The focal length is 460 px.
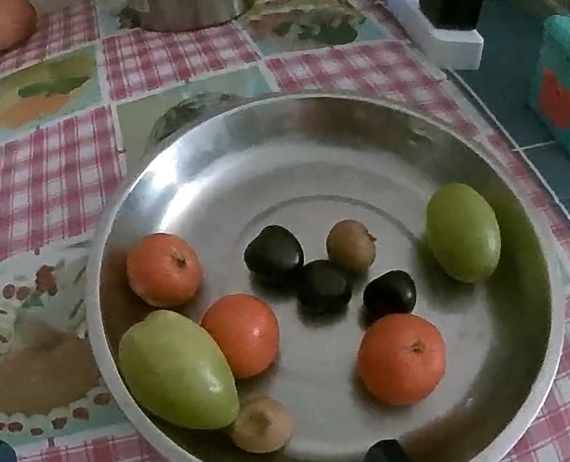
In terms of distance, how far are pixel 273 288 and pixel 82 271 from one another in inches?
4.26

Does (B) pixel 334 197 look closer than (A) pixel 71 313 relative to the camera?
No

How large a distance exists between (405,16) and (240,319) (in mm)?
330

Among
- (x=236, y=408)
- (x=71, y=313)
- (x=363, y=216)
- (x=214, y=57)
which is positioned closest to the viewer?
(x=236, y=408)

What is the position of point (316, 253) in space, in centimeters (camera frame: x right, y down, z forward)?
(1.7, 1.2, 24.5)

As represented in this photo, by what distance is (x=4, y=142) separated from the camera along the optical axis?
12.45 inches

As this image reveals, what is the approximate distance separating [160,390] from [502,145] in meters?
0.28

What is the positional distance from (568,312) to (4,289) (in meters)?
0.33

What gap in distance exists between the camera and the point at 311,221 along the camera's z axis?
0.26m

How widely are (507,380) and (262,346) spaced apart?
11.6 centimetres

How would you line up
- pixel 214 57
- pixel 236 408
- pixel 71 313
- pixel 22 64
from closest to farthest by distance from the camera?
1. pixel 236 408
2. pixel 71 313
3. pixel 214 57
4. pixel 22 64

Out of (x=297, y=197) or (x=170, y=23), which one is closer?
(x=297, y=197)

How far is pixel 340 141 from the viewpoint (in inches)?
11.10

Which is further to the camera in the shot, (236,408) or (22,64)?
(22,64)

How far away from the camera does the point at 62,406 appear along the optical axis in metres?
0.19

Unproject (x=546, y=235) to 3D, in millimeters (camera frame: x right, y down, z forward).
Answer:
(137, -4, 213)

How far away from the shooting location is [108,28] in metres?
0.42

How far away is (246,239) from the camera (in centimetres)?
25.1

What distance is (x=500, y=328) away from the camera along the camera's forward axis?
0.21m

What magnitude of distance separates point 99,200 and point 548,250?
0.26m

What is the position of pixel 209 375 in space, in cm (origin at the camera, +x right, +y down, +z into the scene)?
(-2.7, 5.2, 16.0)

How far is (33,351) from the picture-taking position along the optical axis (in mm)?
212

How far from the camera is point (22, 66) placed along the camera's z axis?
0.39 metres
